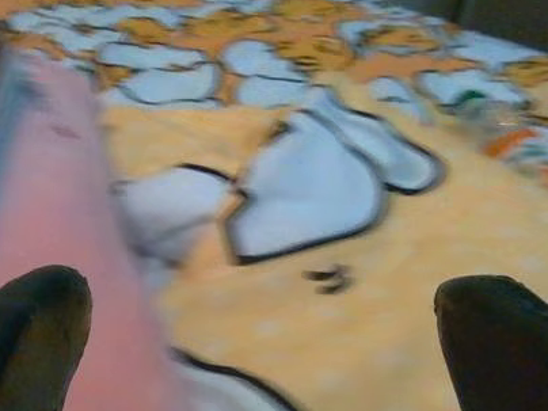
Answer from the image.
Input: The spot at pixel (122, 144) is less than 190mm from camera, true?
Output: No
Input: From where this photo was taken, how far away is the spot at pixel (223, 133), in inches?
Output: 16.7in
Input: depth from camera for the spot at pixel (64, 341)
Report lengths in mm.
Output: 87mm
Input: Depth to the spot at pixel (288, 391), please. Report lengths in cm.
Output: 24.2cm
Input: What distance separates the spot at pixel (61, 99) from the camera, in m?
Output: 0.291m
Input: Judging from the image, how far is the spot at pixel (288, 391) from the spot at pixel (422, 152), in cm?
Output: 20.4cm
